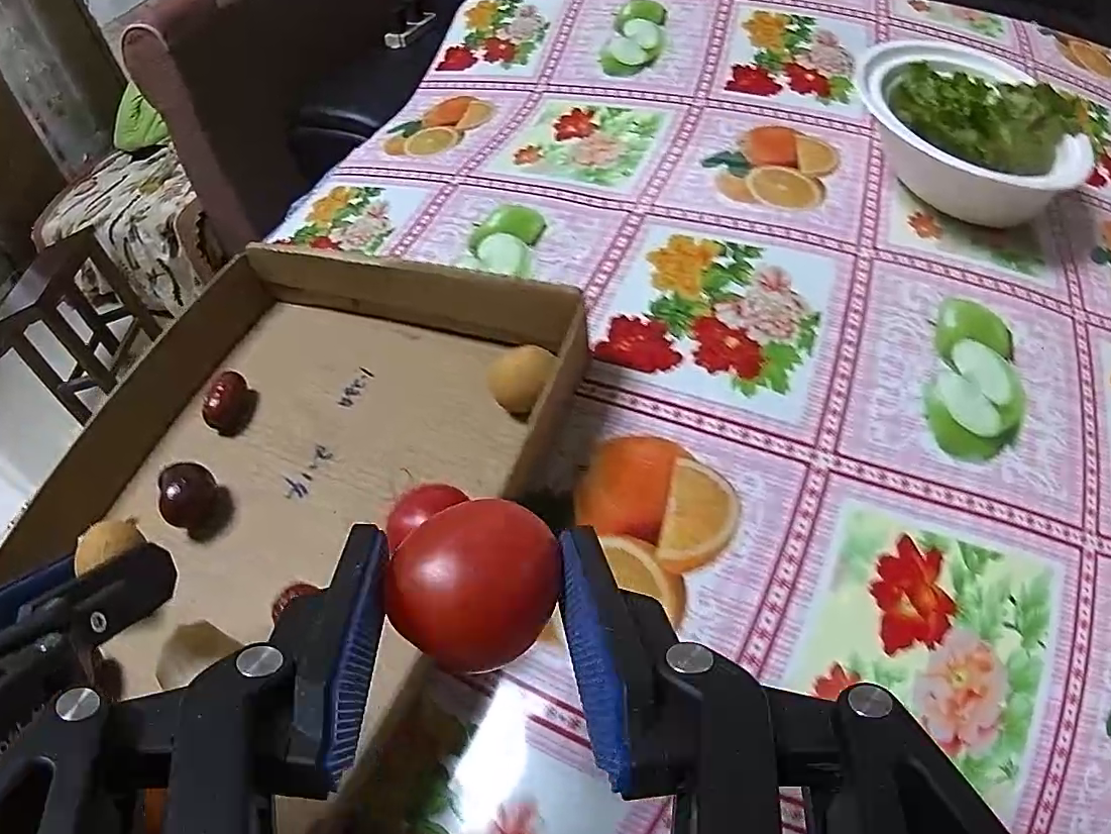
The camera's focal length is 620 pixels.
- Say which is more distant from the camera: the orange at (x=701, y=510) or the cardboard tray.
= cardboard tray
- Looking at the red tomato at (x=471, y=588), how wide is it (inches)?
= 1.3
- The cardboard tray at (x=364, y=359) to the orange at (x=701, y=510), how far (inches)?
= 6.7
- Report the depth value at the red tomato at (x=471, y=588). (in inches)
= 4.1
